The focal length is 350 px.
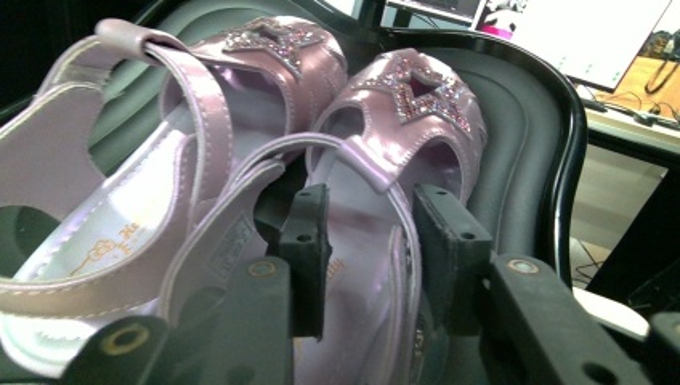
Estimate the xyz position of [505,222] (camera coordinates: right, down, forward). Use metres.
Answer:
(0.078, 0.014, 0.164)

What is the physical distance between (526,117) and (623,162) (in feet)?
3.825

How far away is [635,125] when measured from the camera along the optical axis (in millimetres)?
1083

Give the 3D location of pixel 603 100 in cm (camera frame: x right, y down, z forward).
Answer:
(107.4, -37.3, 140.5)

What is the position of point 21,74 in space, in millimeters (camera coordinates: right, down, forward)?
(-1011, -373, 1103)

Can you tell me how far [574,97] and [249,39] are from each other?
0.185m

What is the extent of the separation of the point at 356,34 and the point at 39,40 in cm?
137.1

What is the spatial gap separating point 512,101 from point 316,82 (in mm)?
125

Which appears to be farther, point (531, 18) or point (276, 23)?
point (531, 18)

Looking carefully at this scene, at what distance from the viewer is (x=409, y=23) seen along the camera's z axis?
62.08 inches

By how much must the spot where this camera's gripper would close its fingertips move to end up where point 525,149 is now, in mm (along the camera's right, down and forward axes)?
(93, -30, 78)

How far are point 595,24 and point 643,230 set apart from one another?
786 mm

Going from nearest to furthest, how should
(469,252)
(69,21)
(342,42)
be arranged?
1. (469,252)
2. (342,42)
3. (69,21)

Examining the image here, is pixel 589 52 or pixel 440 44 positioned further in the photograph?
pixel 589 52

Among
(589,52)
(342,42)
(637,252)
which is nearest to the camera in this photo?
(342,42)

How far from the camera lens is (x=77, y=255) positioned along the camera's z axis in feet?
0.404

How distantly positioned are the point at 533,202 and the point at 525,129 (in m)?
0.054

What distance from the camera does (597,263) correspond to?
1204 mm

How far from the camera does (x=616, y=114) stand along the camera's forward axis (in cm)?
121.3

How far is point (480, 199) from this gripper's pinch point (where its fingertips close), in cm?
8.8

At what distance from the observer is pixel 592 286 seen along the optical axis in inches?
44.32

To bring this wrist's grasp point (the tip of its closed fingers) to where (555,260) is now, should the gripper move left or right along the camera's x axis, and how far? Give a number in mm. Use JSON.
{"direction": "right", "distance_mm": 79}

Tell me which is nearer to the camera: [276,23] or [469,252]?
[469,252]

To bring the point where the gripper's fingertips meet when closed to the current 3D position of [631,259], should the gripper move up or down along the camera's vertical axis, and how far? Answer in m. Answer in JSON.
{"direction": "down", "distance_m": 0.196}

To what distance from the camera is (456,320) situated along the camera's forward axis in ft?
0.259

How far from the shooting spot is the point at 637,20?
4.044 ft

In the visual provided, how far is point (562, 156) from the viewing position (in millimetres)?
178
